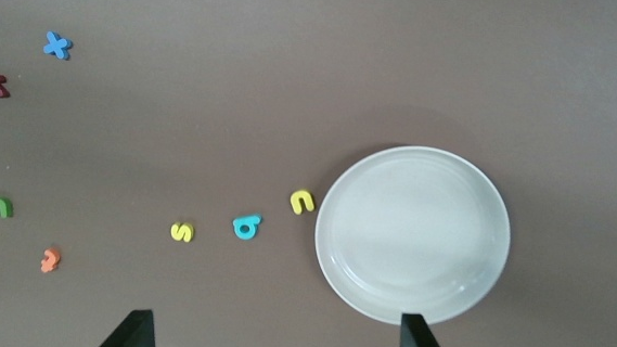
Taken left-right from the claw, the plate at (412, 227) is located 12.6 centimeters right.
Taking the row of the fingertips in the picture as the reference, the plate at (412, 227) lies above it.
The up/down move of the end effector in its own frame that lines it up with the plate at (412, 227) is 3.6 centimeters down.
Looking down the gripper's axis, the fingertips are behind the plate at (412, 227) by 28.7 centimeters.
